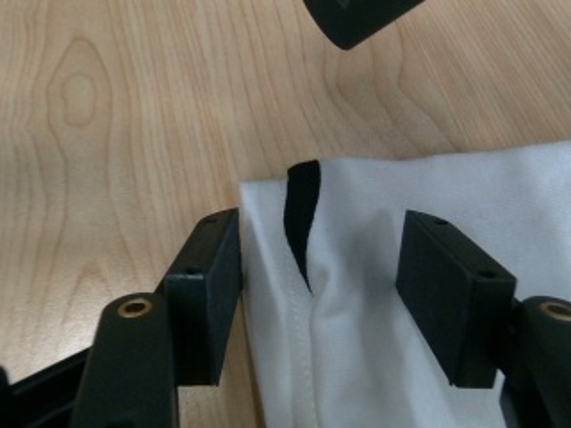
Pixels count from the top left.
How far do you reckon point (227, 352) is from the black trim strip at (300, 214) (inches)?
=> 1.6in
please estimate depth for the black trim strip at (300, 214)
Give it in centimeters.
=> 10.1cm
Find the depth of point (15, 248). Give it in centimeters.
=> 11.2cm
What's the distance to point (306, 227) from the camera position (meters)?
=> 0.099m
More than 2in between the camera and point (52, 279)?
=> yes
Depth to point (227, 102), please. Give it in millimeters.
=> 143mm
